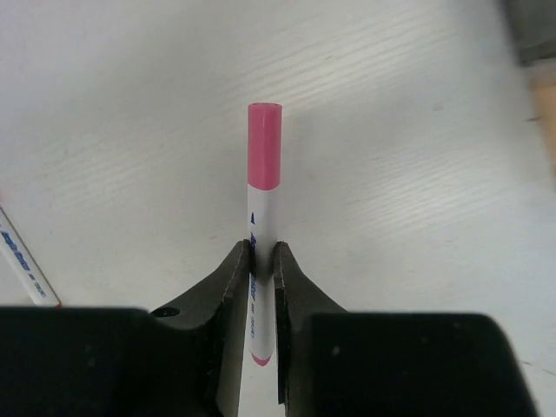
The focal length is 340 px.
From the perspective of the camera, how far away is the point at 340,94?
0.664ft

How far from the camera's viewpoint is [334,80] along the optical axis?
0.201m

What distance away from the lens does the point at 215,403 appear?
0.243ft

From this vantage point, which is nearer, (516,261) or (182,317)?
(182,317)

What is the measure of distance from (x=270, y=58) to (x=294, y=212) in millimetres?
96

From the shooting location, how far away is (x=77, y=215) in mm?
246

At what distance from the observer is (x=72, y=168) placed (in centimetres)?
23.6

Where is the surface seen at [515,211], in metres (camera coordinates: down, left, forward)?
(-0.001, -0.147, 0.208)

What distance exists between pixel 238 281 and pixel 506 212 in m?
0.188

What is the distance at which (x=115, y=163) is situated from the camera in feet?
0.760

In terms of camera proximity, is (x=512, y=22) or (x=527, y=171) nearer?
(x=512, y=22)

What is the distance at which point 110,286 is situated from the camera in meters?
0.259

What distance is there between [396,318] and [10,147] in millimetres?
292

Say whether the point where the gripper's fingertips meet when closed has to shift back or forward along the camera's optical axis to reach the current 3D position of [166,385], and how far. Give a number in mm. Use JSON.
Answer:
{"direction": "back", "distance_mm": 103}

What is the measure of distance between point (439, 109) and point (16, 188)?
11.55 inches

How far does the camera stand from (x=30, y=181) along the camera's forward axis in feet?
0.797

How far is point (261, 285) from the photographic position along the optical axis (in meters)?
0.154

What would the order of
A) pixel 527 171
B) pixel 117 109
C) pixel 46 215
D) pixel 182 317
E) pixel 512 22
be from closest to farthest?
pixel 182 317
pixel 512 22
pixel 527 171
pixel 117 109
pixel 46 215

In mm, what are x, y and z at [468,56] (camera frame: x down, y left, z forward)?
(-88, -107, 189)

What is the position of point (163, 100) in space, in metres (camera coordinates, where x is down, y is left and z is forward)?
(-0.072, 0.073, 0.216)

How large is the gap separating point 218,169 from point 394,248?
0.417ft

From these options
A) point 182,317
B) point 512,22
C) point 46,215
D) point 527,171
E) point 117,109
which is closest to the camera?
point 182,317

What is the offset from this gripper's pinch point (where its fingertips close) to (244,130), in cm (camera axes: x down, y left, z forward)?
(-6.9, 1.5, 6.6)

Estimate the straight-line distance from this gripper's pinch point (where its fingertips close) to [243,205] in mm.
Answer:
84

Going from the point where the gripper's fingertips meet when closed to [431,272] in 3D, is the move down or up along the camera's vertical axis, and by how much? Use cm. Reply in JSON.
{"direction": "down", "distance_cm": 2.2}

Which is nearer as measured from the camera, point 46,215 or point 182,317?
point 182,317

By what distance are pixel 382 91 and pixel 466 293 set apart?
143mm
